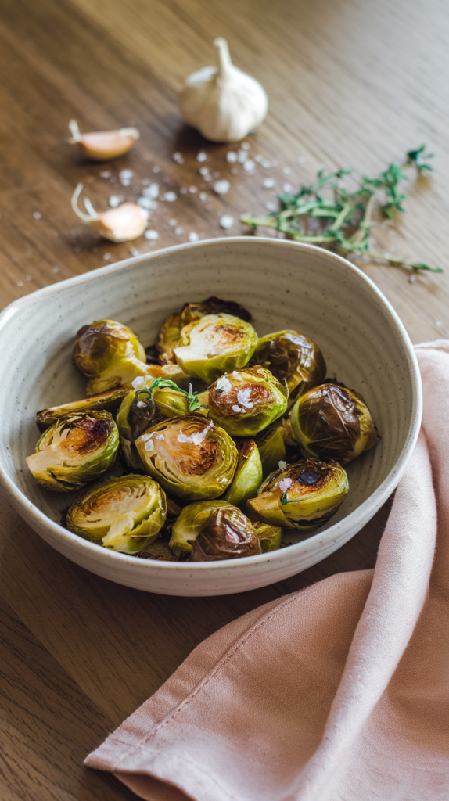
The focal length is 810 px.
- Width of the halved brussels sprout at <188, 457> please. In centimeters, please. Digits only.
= 3.0
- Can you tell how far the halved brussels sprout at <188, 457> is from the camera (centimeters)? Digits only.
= 29.8
